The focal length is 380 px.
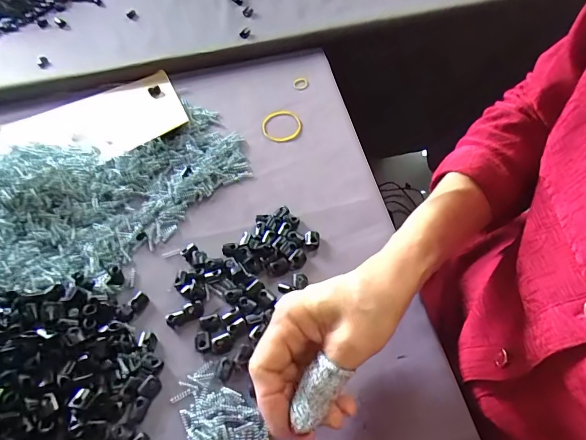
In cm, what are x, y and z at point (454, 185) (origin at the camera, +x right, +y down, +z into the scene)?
(12.3, -2.6, 28.2)

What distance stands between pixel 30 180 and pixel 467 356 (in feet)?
1.38

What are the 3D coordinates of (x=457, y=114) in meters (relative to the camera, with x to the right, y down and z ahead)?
(0.325, -0.208, 0.735)

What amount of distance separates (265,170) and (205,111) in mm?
128

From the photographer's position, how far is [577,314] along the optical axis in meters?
0.21

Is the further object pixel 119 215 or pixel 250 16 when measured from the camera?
pixel 250 16

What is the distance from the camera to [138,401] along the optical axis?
284mm

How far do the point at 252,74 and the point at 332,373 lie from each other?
0.42m

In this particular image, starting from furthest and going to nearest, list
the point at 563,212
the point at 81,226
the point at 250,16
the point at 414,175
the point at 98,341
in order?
the point at 414,175
the point at 250,16
the point at 81,226
the point at 98,341
the point at 563,212

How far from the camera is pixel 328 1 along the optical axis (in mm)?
579

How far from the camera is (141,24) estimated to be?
0.63 metres

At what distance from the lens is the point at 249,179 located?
1.336 feet

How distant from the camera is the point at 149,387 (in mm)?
290

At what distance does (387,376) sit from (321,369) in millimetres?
80

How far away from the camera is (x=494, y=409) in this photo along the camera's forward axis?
25.4cm

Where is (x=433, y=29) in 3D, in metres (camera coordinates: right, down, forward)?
(0.213, -0.288, 0.567)

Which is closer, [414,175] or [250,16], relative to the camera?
[250,16]

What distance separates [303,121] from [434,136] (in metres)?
0.43

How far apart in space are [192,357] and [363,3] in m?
0.56

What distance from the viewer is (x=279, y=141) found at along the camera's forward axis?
434 mm

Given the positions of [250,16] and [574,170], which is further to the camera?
[250,16]

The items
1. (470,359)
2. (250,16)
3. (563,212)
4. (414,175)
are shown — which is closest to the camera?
(563,212)

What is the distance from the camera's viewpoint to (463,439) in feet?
0.81
